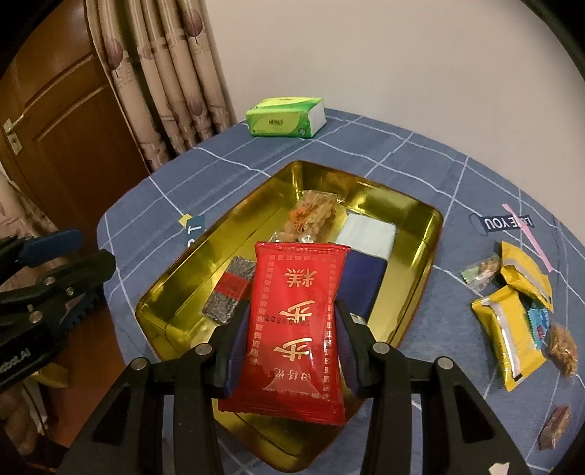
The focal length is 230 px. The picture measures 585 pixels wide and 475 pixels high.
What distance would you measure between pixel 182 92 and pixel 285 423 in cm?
97.1

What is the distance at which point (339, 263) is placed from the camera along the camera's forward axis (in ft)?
0.425

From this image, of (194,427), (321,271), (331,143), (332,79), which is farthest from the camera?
(332,79)

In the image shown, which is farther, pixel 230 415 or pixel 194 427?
pixel 230 415

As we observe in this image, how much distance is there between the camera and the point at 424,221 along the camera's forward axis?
0.632 feet

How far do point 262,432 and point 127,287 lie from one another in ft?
0.752

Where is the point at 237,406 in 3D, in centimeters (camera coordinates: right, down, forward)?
(-2.6, 7.6, 8.6)

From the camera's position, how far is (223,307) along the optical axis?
0.530 feet

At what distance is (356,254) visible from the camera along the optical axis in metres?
0.196

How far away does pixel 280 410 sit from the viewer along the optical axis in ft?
0.281

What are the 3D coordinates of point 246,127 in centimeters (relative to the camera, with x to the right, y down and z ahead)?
(-10.7, -28.7, 47.1)

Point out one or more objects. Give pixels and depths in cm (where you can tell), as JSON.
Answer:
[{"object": "wooden door", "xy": [62, 121]}, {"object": "gold tray", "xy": [234, 215], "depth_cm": 21.2}, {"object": "red snack packet", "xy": [296, 321], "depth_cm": 10.8}]

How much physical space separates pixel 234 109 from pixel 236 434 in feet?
3.241

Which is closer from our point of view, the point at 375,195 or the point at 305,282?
the point at 305,282

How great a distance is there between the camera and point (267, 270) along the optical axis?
0.421ft

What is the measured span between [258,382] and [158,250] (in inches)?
9.31

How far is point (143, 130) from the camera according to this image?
1.968 feet

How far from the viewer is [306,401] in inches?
3.37
